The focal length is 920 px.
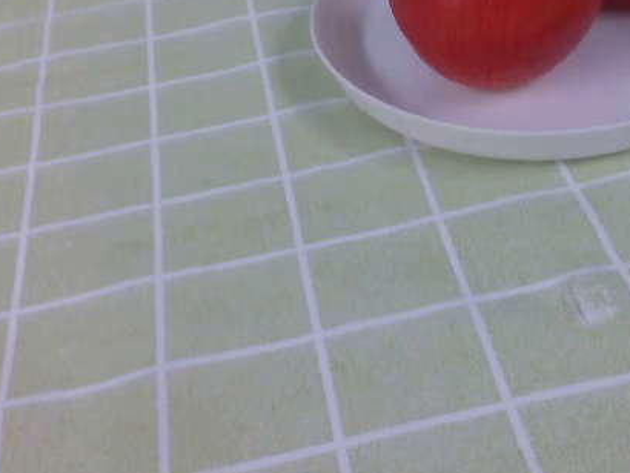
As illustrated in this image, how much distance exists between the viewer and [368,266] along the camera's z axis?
302 mm

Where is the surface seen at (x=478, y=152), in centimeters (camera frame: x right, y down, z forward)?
(5.7, -2.9, 32.2)

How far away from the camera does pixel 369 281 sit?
29.7 centimetres

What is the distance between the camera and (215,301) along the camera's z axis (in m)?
0.303

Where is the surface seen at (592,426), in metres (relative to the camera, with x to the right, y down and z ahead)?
(0.074, 0.050, 0.245)

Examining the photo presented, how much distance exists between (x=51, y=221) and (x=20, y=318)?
0.154 ft

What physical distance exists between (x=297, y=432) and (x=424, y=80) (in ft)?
0.547

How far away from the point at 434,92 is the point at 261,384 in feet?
0.481

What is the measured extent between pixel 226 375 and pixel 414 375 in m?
0.056

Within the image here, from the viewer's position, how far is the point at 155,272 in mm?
318

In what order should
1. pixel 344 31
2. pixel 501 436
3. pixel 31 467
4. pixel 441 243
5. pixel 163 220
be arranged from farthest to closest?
1. pixel 344 31
2. pixel 163 220
3. pixel 441 243
4. pixel 31 467
5. pixel 501 436

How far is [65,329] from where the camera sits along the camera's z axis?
0.306 meters

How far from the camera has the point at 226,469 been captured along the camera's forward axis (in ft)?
0.842

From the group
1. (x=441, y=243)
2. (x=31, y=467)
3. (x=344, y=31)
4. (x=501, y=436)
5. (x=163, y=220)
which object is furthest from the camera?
(x=344, y=31)

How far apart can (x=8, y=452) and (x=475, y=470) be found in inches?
5.24

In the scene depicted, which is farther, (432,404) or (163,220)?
(163,220)

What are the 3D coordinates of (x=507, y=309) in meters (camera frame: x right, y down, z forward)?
(0.058, 0.022, 0.279)

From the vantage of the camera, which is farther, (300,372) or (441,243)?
(441,243)

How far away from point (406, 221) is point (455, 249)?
22 mm

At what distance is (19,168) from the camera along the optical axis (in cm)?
37.4

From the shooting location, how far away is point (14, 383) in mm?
293

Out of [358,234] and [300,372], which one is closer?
[300,372]

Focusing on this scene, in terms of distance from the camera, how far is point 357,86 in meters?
0.349
